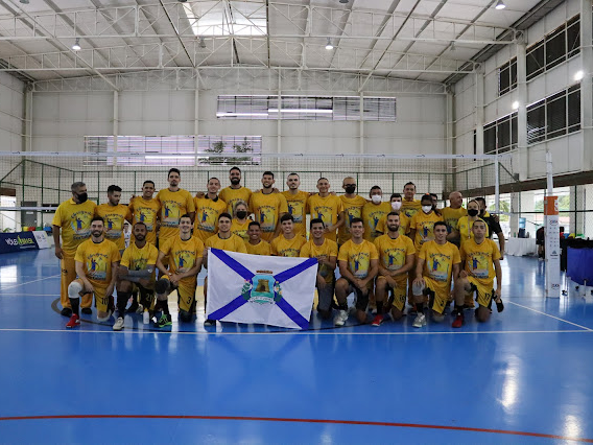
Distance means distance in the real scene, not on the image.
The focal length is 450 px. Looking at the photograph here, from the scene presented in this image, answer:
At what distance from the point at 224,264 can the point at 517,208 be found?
61.2 feet

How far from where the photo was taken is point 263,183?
22.4 ft

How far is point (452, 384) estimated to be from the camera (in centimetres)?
395

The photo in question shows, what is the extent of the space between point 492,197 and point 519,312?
60.7 feet

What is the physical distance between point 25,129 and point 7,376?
92.2 ft

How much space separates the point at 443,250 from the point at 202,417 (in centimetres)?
428

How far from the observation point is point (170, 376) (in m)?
4.03

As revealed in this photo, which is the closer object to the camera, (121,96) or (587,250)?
(587,250)

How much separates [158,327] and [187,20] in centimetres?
1891

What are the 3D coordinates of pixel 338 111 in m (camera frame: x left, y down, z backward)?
(-2.51, -6.63, -27.03)

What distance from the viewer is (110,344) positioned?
5.06 metres

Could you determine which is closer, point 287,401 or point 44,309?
point 287,401

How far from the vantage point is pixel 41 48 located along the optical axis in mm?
23333

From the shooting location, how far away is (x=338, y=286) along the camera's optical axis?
20.4 feet

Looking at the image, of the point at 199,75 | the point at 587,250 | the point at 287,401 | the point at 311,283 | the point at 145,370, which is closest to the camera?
the point at 287,401

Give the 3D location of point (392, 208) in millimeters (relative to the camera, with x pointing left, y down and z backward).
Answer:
(-1434, -212, -6840)

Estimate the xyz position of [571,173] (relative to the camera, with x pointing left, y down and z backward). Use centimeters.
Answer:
(-1049, -185, -1753)

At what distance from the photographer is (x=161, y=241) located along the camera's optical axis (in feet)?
22.7

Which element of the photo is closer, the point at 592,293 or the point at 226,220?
the point at 226,220

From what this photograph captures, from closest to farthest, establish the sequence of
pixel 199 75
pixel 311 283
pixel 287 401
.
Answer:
pixel 287 401, pixel 311 283, pixel 199 75

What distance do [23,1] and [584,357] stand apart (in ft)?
67.4

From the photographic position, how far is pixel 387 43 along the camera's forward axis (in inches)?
903

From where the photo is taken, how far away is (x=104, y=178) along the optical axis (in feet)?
79.9
